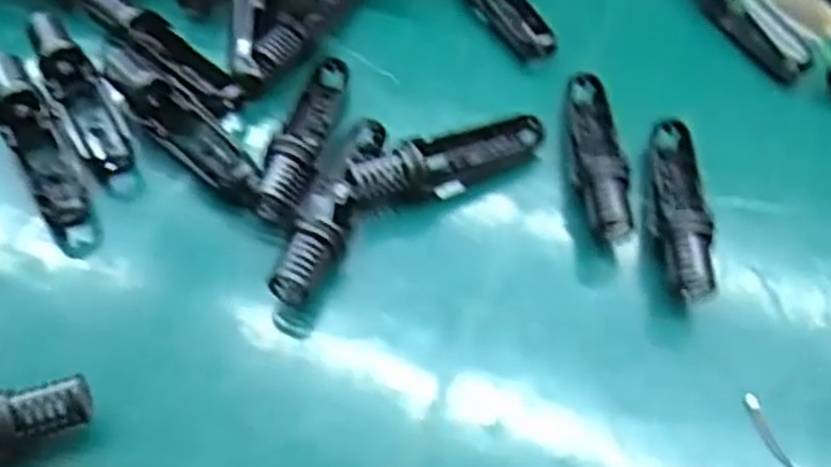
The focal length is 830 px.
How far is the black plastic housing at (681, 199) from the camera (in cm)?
46.9
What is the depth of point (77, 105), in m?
0.473
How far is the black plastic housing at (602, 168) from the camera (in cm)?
48.7
